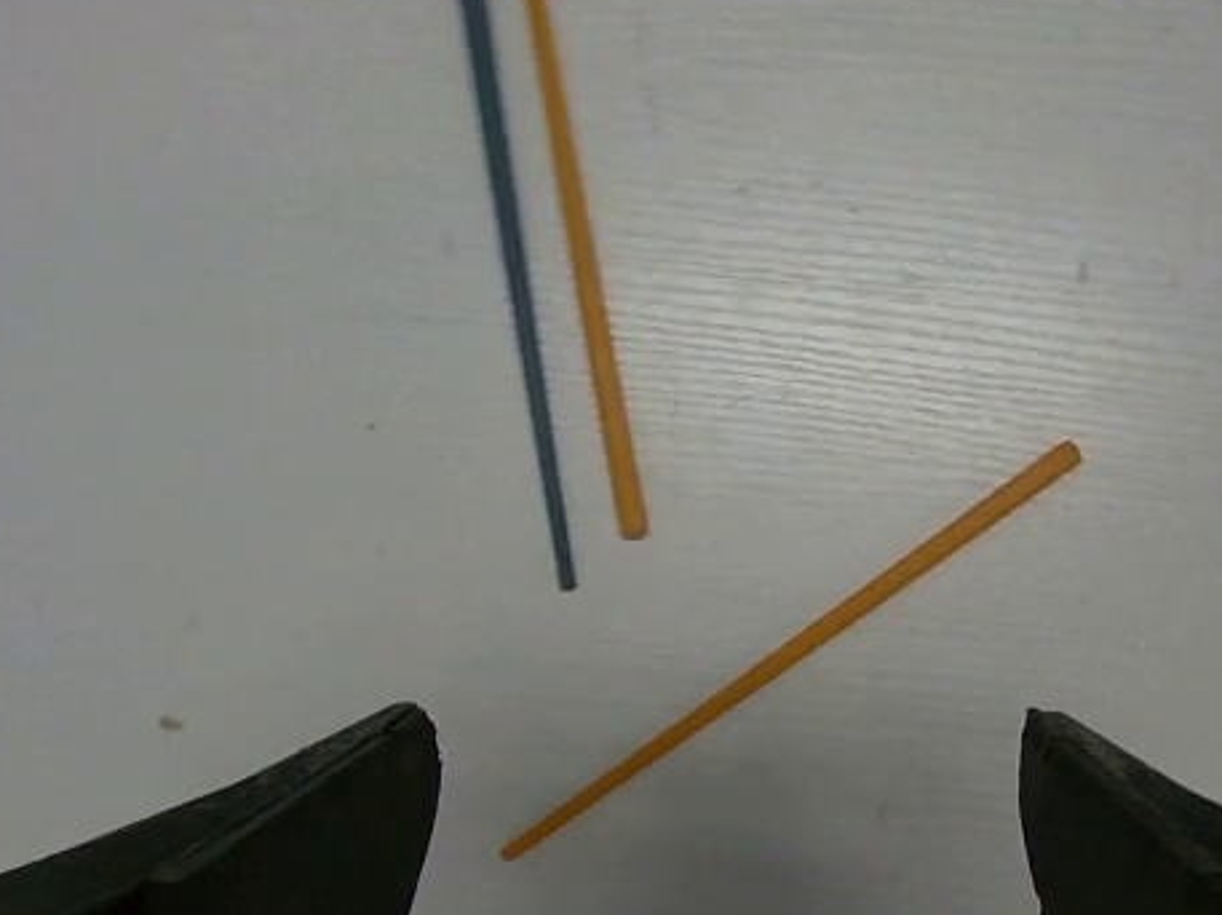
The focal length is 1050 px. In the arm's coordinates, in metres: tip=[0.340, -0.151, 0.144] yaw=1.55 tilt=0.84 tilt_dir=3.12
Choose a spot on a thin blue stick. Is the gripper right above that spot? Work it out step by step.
Thin blue stick: pixel (487, 81)
Spot straight below the gripper: (744, 656)
Offset right in the image ~ -0.067 m
Offset up in the image ~ 0.150 m
Image right, in the arm's axes = (cos(yaw), sin(yaw)) = (cos(1.55), sin(1.55)) = (0.021, 1.000)
Image up, in the arm's axes = (-sin(yaw), cos(yaw)) = (-1.000, 0.021)
Move = offset right * image right + offset up * image up = -0.067 * (0.021, 1.000) + 0.150 * (-1.000, 0.021) = (-0.151, -0.064) m
New position = tip + move = (0.340, -0.151) + (-0.151, -0.064) = (0.189, -0.215) m
Length of the move = sqrt((-0.151)**2 + (-0.064)**2) = 0.164 m
Lined up (within 0.02 m)? 0.164 >= 0.02, so no
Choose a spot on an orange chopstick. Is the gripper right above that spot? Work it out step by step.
Orange chopstick: pixel (1062, 456)
Spot straight below the gripper: (744, 656)
Offset right in the image ~ 0.082 m
Offset up in the image ~ 0.053 m
Image right, in the arm's axes = (cos(yaw), sin(yaw)) = (cos(1.55), sin(1.55)) = (0.021, 1.000)
Image up, in the arm's axes = (-sin(yaw), cos(yaw)) = (-1.000, 0.021)
Move = offset right * image right + offset up * image up = 0.082 * (0.021, 1.000) + 0.053 * (-1.000, 0.021) = (-0.051, 0.083) m
New position = tip + move = (0.340, -0.151) + (-0.051, 0.083) = (0.289, -0.068) m
Length of the move = sqrt((-0.051)**2 + 0.083**2) = 0.097 m
Lined up (within 0.02 m)? 0.097 >= 0.02, so no
